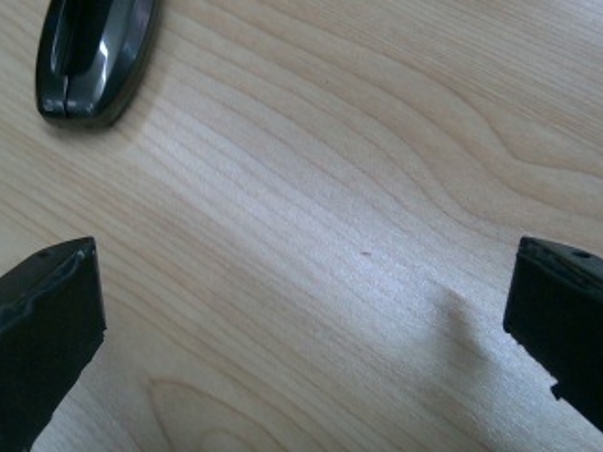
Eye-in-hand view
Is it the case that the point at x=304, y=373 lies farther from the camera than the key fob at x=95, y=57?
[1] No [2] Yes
1
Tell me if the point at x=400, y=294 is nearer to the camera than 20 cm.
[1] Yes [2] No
1
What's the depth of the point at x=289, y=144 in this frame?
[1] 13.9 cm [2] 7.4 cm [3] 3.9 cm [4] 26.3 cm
1
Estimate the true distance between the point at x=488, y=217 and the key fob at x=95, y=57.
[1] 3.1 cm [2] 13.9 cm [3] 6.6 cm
2
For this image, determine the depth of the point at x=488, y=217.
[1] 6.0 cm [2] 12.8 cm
2
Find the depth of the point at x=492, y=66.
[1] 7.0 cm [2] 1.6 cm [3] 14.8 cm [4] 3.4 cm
3
